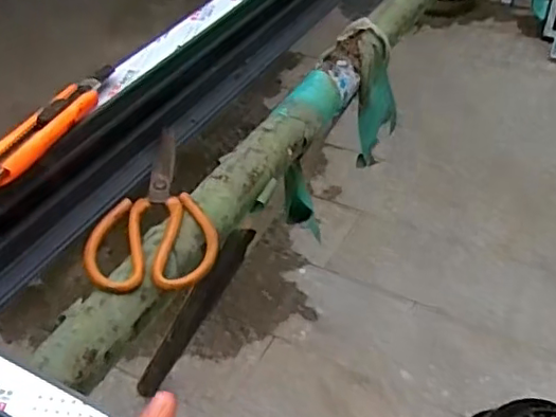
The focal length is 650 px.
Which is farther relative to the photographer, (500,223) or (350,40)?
(500,223)

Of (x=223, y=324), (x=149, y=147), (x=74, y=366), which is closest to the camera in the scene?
(x=74, y=366)

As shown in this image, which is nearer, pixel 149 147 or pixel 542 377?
pixel 149 147

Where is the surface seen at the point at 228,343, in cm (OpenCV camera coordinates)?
(-13.7, 37.0, 176.8)

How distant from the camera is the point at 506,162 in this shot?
238.0 cm

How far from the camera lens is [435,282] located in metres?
1.948

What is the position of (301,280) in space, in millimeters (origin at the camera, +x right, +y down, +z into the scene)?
(69, 215, 1915)

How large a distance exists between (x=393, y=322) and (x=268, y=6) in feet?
3.918

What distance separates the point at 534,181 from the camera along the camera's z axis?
2.226 metres

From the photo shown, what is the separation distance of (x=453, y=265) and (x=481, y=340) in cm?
36.5

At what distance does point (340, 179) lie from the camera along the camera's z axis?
7.454 feet

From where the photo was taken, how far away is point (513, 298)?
6.156ft

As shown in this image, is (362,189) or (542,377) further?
(362,189)

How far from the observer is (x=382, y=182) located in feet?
7.438

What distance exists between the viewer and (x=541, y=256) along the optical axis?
1964mm

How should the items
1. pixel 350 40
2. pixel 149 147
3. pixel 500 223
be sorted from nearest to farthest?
pixel 149 147 → pixel 350 40 → pixel 500 223

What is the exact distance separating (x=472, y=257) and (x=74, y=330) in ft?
5.610

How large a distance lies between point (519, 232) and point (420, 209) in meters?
0.316

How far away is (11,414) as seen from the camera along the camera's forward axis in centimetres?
32.9

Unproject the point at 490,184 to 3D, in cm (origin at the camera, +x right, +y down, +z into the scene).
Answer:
(73.5, -8.2, 224.0)

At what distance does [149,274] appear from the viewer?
0.499m

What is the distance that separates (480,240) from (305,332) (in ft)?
2.182

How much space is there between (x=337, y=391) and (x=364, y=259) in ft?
1.673
